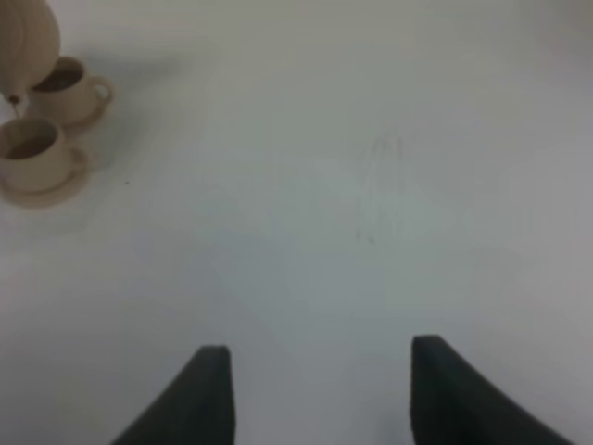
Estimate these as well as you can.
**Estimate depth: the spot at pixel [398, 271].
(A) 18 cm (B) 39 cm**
B

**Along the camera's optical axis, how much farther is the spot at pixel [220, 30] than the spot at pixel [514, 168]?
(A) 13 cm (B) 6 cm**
A

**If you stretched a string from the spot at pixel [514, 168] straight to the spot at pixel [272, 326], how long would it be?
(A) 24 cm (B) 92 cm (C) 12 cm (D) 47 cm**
A

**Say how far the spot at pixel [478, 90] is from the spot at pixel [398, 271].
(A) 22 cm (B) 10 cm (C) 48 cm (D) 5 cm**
A

